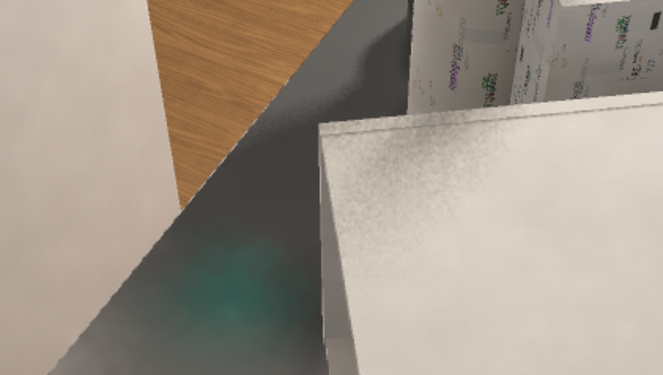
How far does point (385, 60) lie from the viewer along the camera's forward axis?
32.53 inches

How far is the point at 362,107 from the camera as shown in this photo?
794 mm

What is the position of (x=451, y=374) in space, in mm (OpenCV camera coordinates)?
(46, 73, 445)

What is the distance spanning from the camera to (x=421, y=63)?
0.706 metres

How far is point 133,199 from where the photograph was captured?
55.29 inches

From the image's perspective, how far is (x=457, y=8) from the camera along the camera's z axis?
0.651m

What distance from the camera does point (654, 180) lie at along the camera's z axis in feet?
1.678

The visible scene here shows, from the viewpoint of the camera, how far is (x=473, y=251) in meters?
0.485

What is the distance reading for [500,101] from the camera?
0.698 meters

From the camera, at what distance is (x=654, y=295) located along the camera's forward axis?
0.470m
